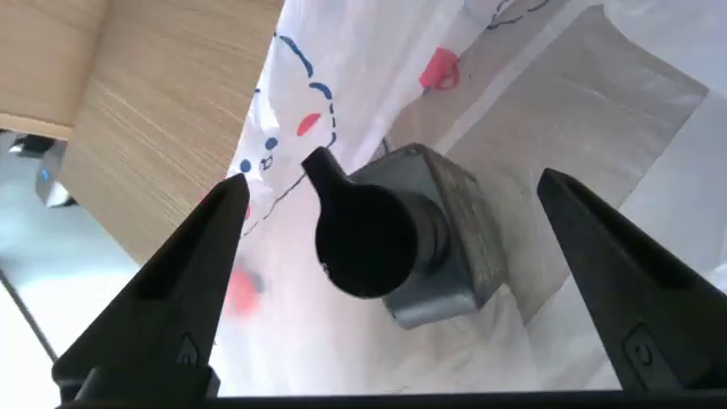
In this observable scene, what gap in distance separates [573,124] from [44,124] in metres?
0.53

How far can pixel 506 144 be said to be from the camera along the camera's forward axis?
0.650 feet

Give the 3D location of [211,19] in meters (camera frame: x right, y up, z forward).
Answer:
(-0.127, 0.155, 0.314)

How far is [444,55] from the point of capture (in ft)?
0.66

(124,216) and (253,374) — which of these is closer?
(253,374)

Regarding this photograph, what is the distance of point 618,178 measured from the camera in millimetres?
165

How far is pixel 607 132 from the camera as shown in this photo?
0.557 ft

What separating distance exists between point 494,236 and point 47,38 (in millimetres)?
479

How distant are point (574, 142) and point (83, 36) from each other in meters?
0.49

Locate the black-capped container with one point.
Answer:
(437, 245)

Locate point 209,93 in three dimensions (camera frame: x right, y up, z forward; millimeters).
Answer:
(-126, 90, 306)

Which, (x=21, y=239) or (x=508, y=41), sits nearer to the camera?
(x=508, y=41)

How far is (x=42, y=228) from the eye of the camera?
1853 mm

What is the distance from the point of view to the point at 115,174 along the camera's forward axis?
1.172 feet

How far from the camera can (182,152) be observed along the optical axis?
0.31m

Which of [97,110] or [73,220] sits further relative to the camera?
[73,220]

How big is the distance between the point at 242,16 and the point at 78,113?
24.8cm

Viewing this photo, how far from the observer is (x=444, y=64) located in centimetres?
20.7
